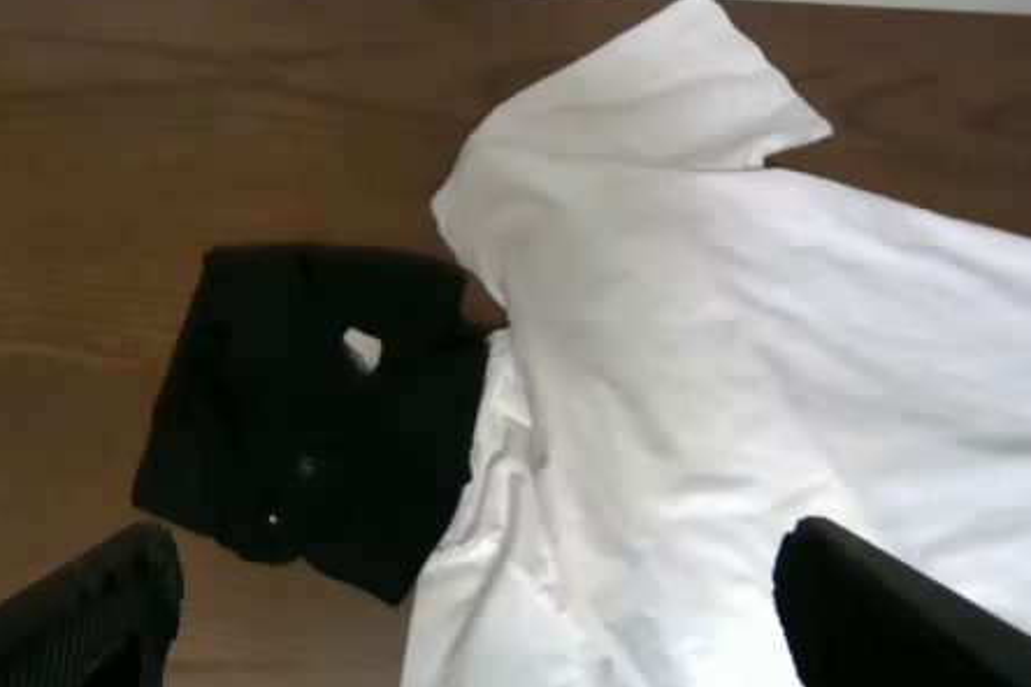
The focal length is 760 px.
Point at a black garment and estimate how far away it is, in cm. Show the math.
Pixel: (305, 458)
Edge pixels: (275, 562), (370, 249)
Size in pixels = √((370 - 275)² + (562 - 249)²) = 327 px
Actual size ≈ 21.8 cm
Distance = focal length · actual size / size in pixels = 760 · 21.8 / 327 = 50.7 cm
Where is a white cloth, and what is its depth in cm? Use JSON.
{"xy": [795, 349], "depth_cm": 53.2}
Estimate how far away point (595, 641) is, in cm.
46.6
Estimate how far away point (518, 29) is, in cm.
63.0
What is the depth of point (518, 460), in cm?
50.4
